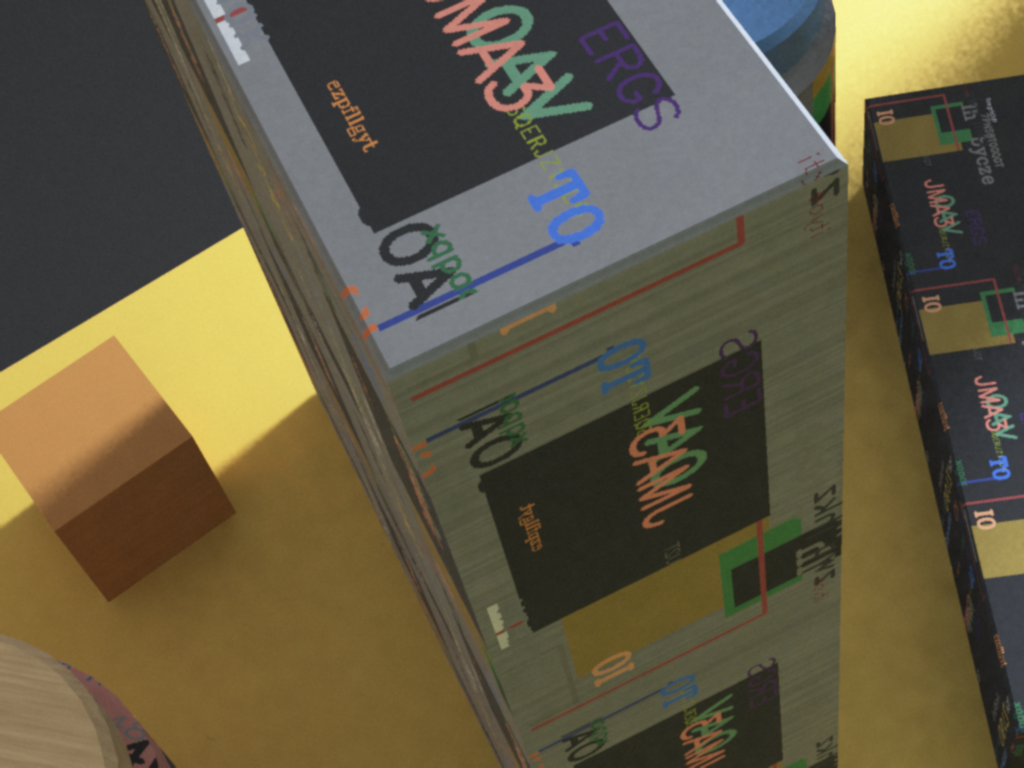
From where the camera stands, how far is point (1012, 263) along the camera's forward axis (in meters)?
0.46

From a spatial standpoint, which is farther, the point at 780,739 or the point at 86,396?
the point at 86,396

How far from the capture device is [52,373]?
53.5 cm

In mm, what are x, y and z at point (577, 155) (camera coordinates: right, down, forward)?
(7, -23, 186)

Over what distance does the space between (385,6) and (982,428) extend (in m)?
0.27

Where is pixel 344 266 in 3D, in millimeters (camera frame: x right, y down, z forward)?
(-17, -12, 182)

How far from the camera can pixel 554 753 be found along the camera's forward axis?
262 millimetres

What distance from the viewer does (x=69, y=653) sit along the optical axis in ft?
1.59

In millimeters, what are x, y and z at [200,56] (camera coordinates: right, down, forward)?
(-41, -43, 241)

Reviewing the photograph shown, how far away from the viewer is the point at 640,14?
195 millimetres

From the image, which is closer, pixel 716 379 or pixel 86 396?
pixel 716 379

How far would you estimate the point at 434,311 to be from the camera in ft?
0.58

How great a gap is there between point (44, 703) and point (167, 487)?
13.2cm

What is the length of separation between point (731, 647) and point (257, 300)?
30.4 cm

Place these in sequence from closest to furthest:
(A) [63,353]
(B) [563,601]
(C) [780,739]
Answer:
(B) [563,601], (C) [780,739], (A) [63,353]

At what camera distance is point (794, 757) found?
309 mm

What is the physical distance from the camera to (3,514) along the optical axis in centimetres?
51.1

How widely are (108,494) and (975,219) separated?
0.23m

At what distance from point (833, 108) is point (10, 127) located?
156.9cm

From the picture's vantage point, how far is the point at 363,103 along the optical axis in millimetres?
194

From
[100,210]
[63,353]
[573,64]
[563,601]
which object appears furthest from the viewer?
[100,210]

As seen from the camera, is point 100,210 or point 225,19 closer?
point 225,19
